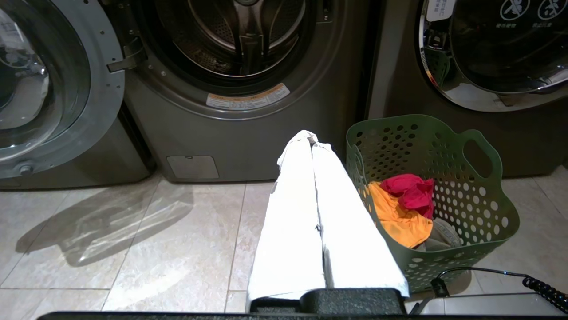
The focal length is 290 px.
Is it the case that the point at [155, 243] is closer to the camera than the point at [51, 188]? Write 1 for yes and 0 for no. 1
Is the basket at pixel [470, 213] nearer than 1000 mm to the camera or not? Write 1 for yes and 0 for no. 1
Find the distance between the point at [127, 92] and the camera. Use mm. That's 778 mm.
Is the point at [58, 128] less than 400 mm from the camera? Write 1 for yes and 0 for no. 0
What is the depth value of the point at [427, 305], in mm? Around 481 mm.
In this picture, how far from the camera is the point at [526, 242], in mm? The depth is 805 mm.
